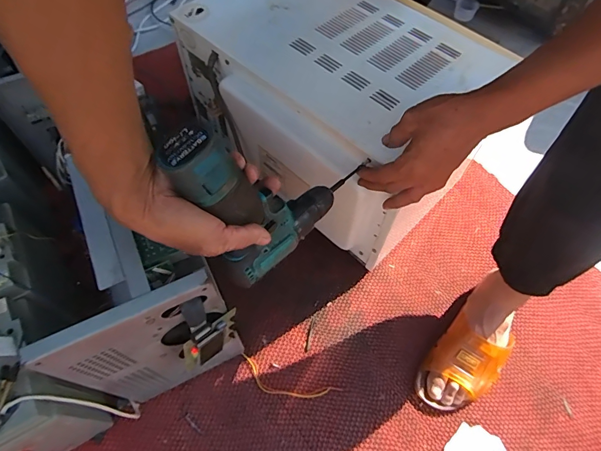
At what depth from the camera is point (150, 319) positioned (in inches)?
15.42

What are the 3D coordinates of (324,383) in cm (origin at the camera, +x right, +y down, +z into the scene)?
(4.1, 26.5, 65.1)

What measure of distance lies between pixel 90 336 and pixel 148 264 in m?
0.09

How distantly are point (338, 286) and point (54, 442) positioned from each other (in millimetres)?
485

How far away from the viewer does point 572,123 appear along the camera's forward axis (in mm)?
481

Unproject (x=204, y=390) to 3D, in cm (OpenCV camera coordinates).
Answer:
(-15.8, 27.2, 63.7)

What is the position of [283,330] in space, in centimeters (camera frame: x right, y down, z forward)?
(-3.0, 18.8, 69.3)

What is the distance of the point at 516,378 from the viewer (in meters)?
0.67

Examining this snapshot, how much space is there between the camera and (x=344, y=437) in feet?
2.00

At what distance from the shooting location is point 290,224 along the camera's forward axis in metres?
0.44

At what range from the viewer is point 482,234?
0.80 metres

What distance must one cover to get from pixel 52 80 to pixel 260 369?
54.4 cm

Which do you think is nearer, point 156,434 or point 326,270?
point 156,434

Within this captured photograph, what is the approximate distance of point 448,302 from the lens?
726mm

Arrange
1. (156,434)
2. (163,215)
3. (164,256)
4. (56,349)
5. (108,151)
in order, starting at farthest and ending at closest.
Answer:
(156,434), (164,256), (56,349), (163,215), (108,151)

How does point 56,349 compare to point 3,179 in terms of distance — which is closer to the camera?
point 56,349

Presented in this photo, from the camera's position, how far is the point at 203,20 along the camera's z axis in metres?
0.66

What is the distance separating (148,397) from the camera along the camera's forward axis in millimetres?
615

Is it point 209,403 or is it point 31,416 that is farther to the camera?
point 209,403

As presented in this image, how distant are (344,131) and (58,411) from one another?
49.7 cm

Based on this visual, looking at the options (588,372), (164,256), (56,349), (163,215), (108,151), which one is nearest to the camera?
(108,151)

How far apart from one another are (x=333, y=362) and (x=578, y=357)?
1.422 feet

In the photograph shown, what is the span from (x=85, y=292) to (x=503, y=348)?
0.73 m
